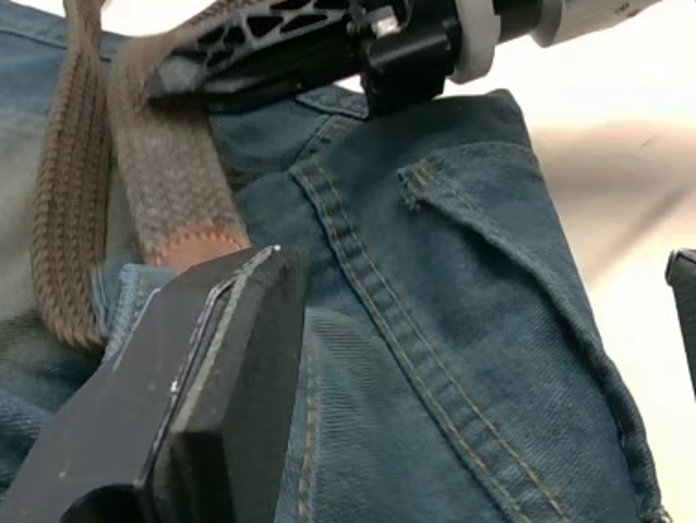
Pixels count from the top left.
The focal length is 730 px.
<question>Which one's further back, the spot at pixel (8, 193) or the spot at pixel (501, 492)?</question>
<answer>the spot at pixel (8, 193)</answer>
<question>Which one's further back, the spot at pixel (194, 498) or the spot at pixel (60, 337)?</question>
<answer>the spot at pixel (60, 337)</answer>
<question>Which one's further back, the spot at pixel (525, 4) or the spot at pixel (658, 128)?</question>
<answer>the spot at pixel (658, 128)</answer>
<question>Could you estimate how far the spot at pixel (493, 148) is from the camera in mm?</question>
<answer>238 mm</answer>
